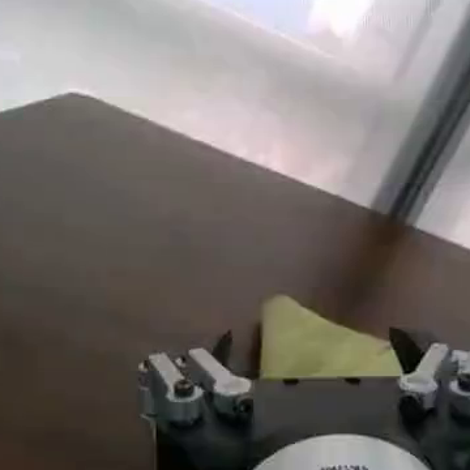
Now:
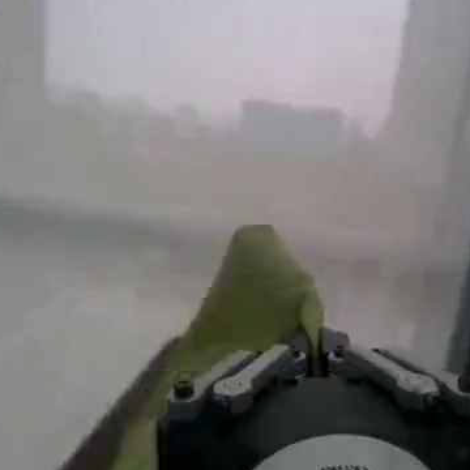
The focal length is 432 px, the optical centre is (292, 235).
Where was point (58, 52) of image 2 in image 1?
out of view
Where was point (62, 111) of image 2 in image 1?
out of view
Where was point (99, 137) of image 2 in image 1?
out of view
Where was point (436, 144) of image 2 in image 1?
out of view
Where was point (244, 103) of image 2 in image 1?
out of view
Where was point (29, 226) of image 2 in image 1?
out of view
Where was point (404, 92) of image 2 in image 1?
out of view
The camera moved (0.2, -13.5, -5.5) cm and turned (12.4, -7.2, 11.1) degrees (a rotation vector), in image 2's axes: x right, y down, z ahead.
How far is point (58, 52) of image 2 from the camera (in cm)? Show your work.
Same point in image 1: out of view, so can't triangulate
Depth by eye ≈ 73.9 cm
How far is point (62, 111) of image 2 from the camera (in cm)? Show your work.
Same point in image 1: out of view, so can't triangulate
Depth by eye ≈ 76.6 cm
